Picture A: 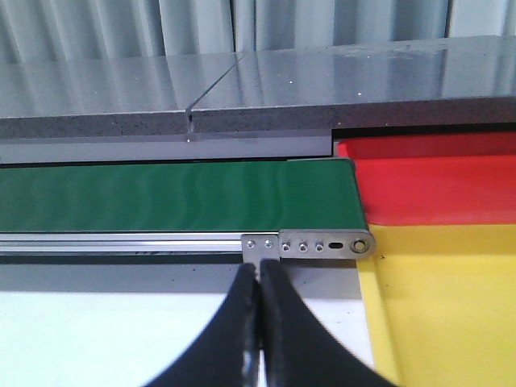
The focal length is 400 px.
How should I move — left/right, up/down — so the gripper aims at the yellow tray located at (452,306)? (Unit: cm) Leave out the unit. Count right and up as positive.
[+16.1, -14.4]

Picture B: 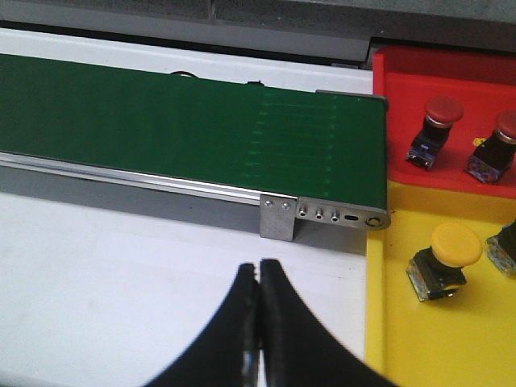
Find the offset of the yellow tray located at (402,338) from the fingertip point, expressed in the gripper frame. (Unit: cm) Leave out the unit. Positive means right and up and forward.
[+11.9, -16.7, +17.2]

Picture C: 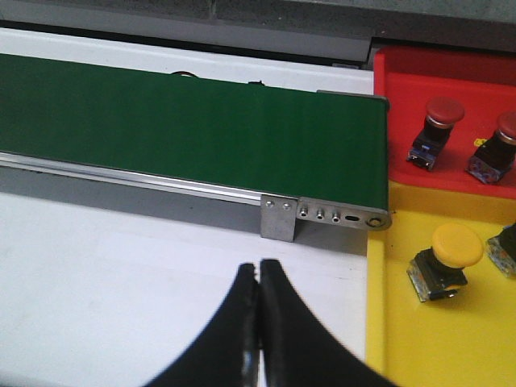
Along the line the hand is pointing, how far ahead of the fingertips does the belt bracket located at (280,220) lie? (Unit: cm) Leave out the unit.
23.9

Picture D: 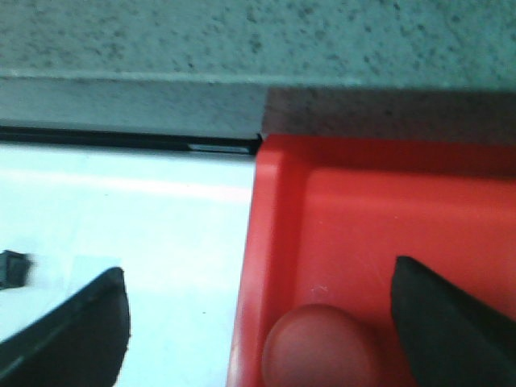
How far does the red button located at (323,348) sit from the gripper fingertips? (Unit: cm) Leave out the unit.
3.1

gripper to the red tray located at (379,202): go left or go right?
right

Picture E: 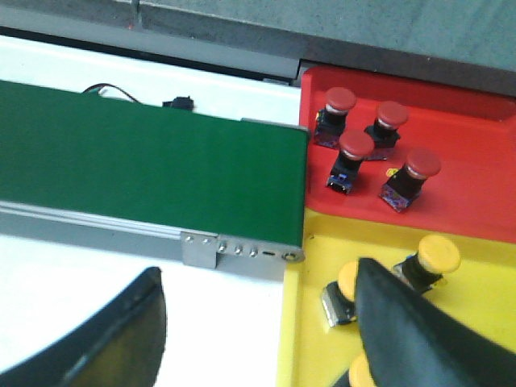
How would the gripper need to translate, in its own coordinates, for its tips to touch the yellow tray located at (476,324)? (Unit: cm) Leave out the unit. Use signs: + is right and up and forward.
[+21.6, -20.0, +22.9]

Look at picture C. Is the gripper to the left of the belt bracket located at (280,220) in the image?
yep

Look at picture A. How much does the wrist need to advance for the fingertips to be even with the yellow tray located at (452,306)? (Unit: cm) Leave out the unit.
18.3

